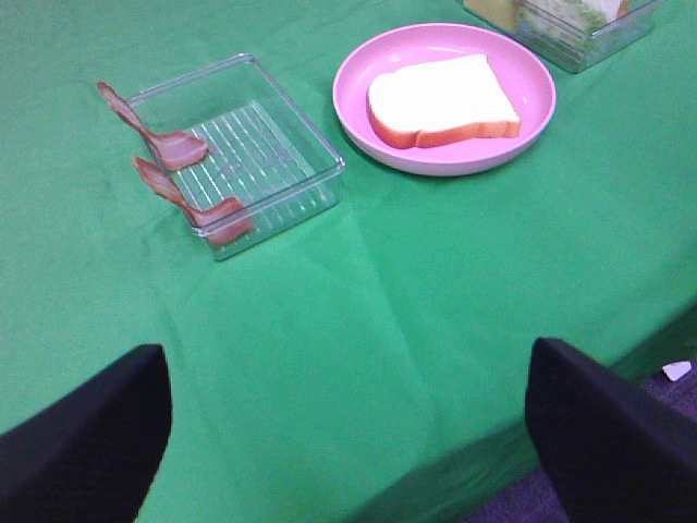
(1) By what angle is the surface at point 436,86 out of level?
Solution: 2°
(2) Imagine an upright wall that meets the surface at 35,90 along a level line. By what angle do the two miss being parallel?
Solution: 90°
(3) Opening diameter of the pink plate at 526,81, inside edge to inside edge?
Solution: 18.9 cm
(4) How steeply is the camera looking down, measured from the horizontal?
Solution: 55°
